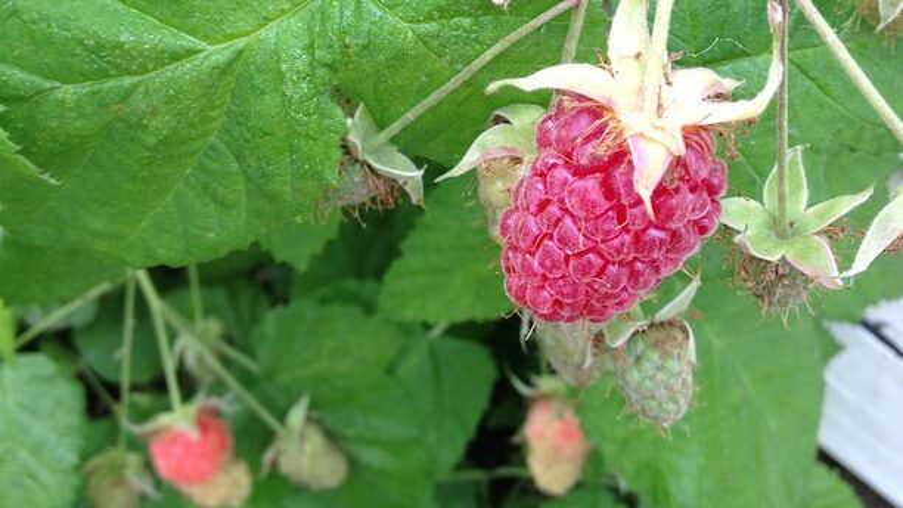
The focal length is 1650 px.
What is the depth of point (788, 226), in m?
0.175
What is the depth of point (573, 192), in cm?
15.9
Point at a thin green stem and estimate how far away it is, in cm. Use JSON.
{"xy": [126, 358], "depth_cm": 24.8}
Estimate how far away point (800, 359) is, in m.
0.229
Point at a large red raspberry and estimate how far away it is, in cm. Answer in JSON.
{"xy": [602, 217], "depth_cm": 15.9}
